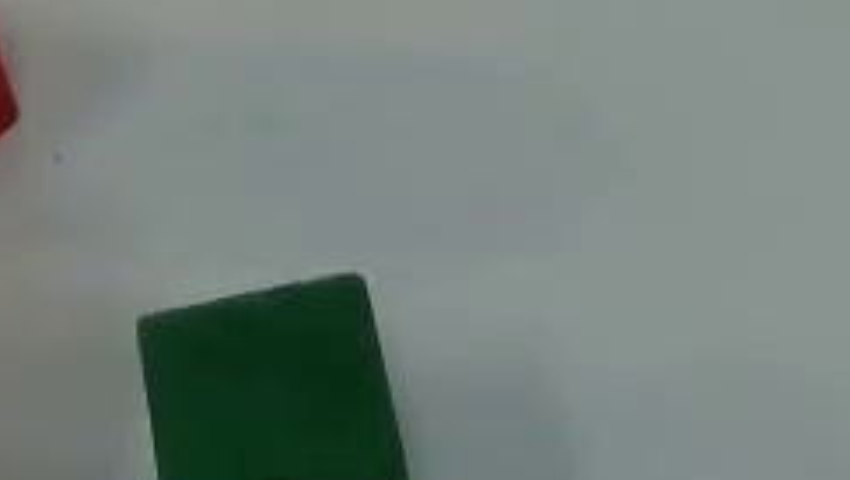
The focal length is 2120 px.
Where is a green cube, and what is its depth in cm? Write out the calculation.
Position in the image: (274, 446)
Edge pixels: (159, 473), (398, 420)
Span in the image = sqrt((398 - 159)^2 + (473 - 420)^2) = 245 px
True span: about 4.8 cm
Depth = focal length * true span / span in the image = 2120 * 4.8 / 245 = 41.5 cm
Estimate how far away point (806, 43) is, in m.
0.540
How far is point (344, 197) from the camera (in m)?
0.518
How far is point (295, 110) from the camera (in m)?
0.534
